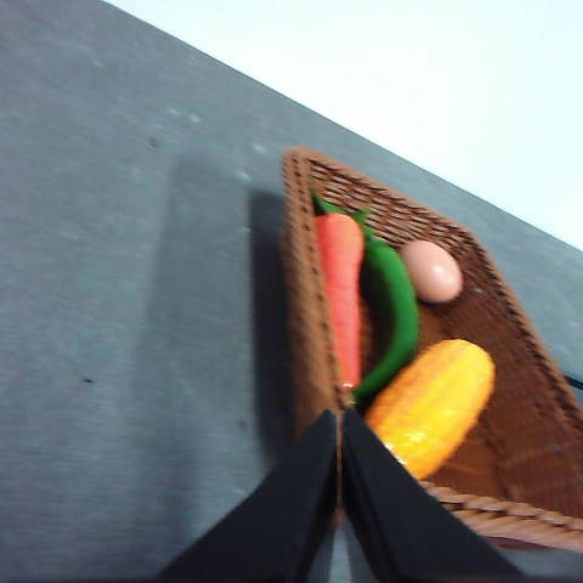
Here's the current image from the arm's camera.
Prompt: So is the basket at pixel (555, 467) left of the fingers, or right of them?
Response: right

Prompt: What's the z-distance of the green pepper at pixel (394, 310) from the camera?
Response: 0.367 meters

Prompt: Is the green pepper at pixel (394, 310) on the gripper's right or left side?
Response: right

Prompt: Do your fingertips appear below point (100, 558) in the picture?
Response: no

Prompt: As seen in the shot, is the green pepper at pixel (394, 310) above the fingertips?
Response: yes

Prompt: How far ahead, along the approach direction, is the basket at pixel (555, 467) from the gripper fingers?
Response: 0.163 meters

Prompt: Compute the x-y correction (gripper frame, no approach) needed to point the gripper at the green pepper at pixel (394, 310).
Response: 0.035 meters right, 0.069 meters down

